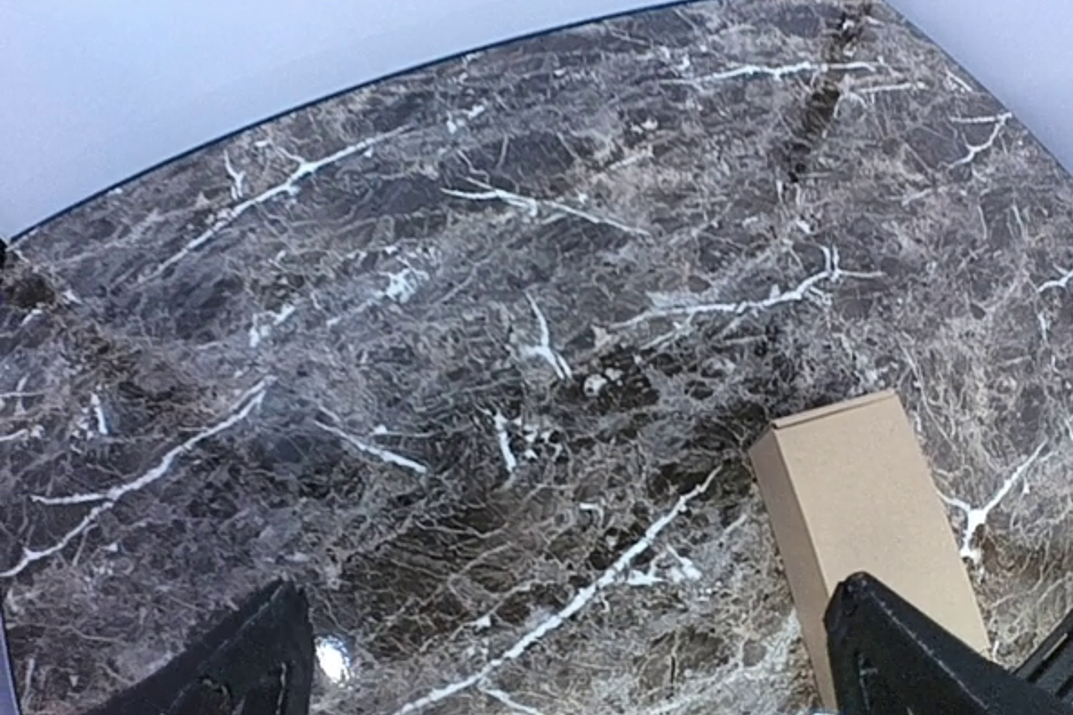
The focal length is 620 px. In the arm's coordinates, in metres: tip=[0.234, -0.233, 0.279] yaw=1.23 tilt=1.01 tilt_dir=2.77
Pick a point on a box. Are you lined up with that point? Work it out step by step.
Box: at (842, 473)
Going straight down, the gripper lands at: (559, 650)
Offset right in the image: about 0.162 m
Offset up in the image: about 0.085 m
Image right, in the arm's axes = (cos(yaw), sin(yaw)) = (cos(1.23), sin(1.23)) = (0.334, 0.942)
Image up, in the arm's axes = (-sin(yaw), cos(yaw)) = (-0.942, 0.334)
Move = offset right * image right + offset up * image up = 0.162 * (0.334, 0.942) + 0.085 * (-0.942, 0.334) = (-0.026, 0.181) m
Goal = tip + move = (0.234, -0.233) + (-0.026, 0.181) = (0.208, -0.052) m
Distance to move = sqrt((-0.026)^2 + 0.181^2) = 0.183 m
Lined up (within 0.02 m)? 0.183 >= 0.02, so no
